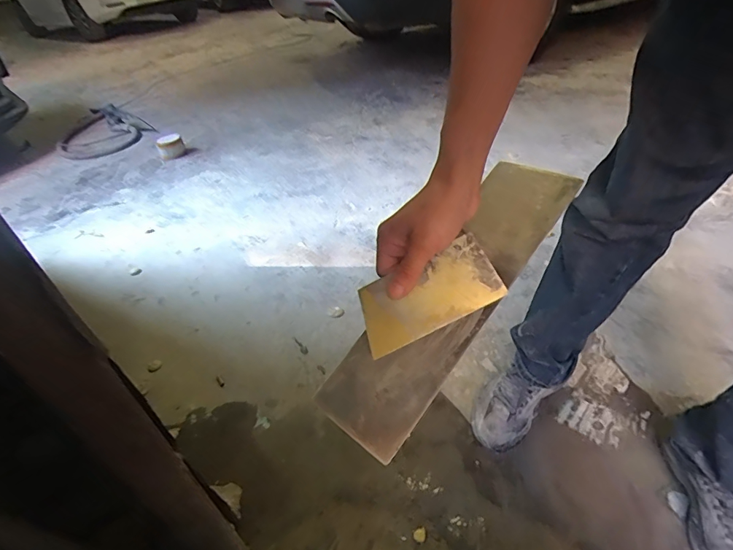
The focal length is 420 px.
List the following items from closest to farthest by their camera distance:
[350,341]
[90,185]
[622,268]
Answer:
[622,268]
[350,341]
[90,185]

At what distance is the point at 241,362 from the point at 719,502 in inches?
36.82

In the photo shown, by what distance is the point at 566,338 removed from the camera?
73.2 cm

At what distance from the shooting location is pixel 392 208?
1496mm

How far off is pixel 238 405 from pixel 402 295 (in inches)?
26.54

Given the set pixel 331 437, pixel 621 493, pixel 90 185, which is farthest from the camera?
pixel 90 185

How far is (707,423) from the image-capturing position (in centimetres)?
60.8

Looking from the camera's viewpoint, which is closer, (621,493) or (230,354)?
(621,493)

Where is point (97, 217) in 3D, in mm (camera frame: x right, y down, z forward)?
(-1117, -238, 1726)

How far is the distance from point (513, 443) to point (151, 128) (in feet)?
8.259

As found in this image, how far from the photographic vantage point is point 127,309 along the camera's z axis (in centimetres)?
122.8

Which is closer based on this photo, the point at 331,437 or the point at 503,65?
the point at 503,65

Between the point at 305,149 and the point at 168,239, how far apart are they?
0.821 m

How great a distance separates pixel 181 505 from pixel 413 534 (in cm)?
40.3

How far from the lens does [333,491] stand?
75.7 centimetres

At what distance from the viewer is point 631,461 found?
73.1cm

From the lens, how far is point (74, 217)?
1720 millimetres

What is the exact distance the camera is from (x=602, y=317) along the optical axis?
2.352ft

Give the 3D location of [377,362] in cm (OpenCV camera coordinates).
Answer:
(1.0, 8.3, 39.4)

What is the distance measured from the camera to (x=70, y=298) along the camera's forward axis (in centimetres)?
124.2

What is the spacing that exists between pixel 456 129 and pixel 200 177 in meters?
1.733

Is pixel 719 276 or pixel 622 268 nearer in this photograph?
pixel 622 268

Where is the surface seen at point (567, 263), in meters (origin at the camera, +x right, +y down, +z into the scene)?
(0.321, -0.018, 0.662)
